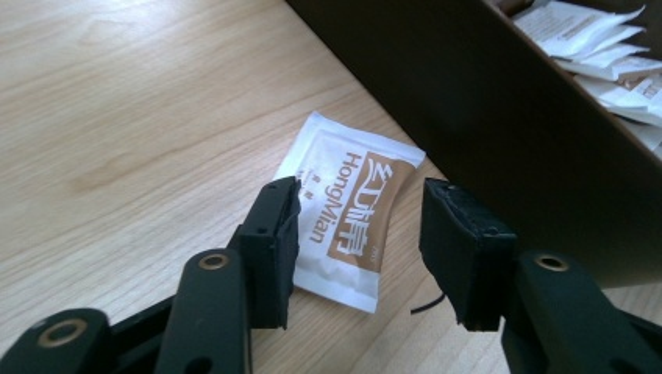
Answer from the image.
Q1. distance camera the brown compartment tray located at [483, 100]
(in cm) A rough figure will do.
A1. 11

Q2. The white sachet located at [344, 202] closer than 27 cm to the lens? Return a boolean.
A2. True

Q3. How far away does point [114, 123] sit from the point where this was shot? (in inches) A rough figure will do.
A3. 5

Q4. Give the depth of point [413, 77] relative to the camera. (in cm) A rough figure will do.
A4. 13

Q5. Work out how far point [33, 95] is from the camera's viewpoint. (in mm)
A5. 122

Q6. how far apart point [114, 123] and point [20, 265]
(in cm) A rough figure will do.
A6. 5

